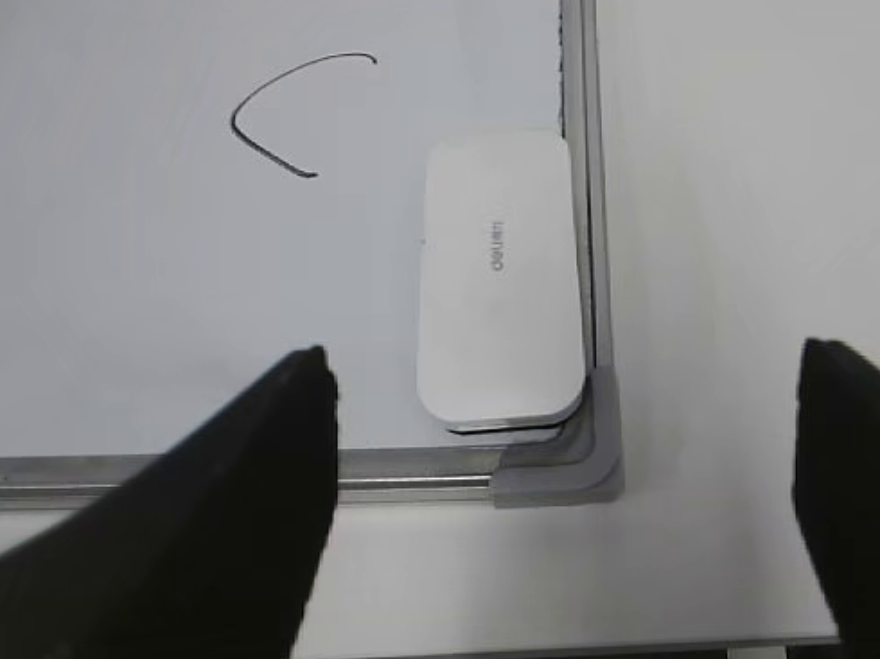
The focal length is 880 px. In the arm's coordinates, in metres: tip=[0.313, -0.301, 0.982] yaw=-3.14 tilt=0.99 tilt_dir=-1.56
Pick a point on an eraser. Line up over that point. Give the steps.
Eraser: at (496, 281)
Going straight down, the gripper lands at: (562, 625)
Offset right in the picture ≈ -0.024 m
Offset up in the picture ≈ 0.119 m
Picture right, in the arm's axes = (cos(yaw), sin(yaw)) = (cos(-3.14), sin(-3.14)) = (-1.000, -0.002)
Picture up, in the arm's axes = (-sin(yaw), cos(yaw)) = (0.002, -1.000)
Move = offset right × picture right + offset up × picture up = -0.024 × (-1.000, -0.002) + 0.119 × (0.002, -1.000) = (0.024, -0.119) m
New position = tip + move = (0.313, -0.301) + (0.024, -0.119) = (0.337, -0.420) m
Length of the move = √(0.024² + (-0.119)²) = 0.121 m
Lined up before the move (within 0.02 m)? 0.121 ≥ 0.02, so no
